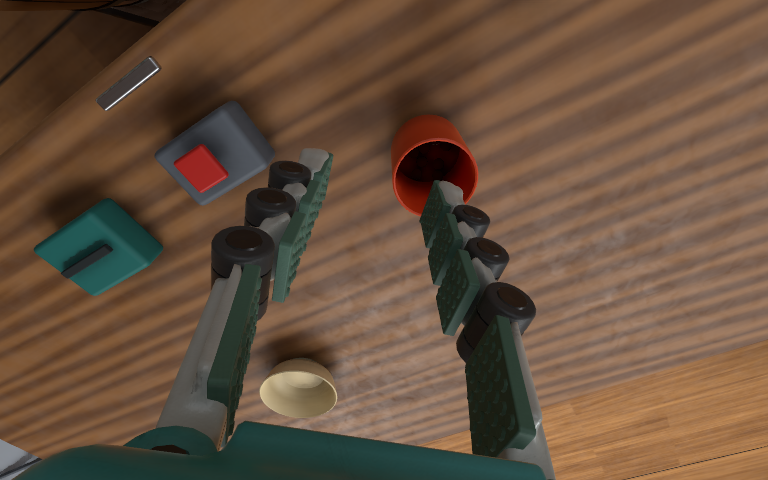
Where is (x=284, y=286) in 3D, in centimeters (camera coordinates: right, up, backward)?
(-2.8, -1.3, -10.4)

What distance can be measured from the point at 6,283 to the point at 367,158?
2.026 feet

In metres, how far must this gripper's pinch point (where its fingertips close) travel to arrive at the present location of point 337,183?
0.349

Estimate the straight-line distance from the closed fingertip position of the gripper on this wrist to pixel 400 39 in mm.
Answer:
321

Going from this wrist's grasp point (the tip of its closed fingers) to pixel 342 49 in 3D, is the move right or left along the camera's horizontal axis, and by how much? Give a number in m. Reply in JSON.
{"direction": "left", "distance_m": 0.043}

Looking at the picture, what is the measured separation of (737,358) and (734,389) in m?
0.269

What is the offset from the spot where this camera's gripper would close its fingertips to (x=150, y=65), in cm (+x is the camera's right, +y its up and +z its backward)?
(-21.9, 15.2, -19.4)

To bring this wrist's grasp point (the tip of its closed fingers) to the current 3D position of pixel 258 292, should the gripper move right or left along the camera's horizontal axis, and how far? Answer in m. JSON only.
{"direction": "left", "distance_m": 0.027}

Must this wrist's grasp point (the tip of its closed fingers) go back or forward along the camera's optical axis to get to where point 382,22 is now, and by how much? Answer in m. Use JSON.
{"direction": "forward", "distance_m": 0.237}

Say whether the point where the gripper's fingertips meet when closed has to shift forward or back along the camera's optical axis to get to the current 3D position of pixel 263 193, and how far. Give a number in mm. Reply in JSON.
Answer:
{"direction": "back", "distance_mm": 39}

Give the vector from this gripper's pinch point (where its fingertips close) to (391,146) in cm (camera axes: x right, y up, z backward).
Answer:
(1.2, 10.3, -29.9)

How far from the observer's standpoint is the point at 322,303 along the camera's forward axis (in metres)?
0.603

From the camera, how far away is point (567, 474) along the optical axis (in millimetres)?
2381

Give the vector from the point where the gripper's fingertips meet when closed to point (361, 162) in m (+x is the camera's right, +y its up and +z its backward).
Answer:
(-0.027, 0.088, -0.322)

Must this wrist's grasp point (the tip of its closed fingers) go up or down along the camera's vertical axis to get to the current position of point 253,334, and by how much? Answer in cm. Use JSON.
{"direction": "down", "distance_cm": 3.6}

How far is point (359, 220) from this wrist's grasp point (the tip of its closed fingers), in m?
0.370

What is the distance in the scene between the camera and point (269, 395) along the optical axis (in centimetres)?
67.8

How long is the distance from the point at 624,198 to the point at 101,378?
96.5 centimetres

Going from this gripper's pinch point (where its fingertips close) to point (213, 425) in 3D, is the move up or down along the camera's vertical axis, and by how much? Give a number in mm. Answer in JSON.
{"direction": "down", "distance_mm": 44}

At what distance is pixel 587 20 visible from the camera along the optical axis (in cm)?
38.6
